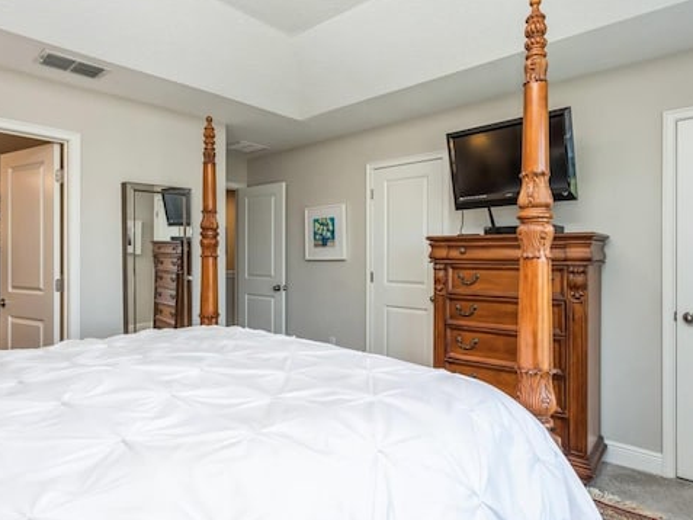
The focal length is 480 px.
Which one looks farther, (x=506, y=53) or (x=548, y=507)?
(x=506, y=53)

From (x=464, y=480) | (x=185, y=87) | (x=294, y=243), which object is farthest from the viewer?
(x=294, y=243)

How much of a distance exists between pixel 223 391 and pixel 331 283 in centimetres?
333

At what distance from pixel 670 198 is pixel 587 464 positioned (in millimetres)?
1553

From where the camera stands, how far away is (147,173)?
369cm

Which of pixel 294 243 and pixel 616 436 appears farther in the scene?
pixel 294 243

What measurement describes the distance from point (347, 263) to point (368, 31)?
6.68 ft

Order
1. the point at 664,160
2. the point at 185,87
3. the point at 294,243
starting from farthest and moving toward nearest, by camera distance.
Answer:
the point at 294,243, the point at 185,87, the point at 664,160

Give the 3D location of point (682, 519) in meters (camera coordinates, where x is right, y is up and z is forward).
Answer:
(1.59, -1.23, 2.25)

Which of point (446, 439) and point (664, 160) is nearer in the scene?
point (446, 439)

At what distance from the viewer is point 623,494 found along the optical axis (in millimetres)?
2506

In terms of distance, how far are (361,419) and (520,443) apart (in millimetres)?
462

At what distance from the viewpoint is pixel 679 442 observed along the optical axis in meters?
2.67

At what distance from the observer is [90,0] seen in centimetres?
261

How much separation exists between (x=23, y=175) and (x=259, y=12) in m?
2.06

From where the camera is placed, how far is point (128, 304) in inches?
140

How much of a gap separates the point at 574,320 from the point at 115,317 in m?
3.04

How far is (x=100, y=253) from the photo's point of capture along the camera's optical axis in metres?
3.45

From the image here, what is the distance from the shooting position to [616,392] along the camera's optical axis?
2.91m

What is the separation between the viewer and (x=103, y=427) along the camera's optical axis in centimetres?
100

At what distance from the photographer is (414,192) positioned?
3935 millimetres

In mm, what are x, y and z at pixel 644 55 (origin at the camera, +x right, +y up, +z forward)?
(1699, 1164, 2671)

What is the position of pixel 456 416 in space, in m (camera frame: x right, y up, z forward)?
(0.27, -0.38, 1.17)
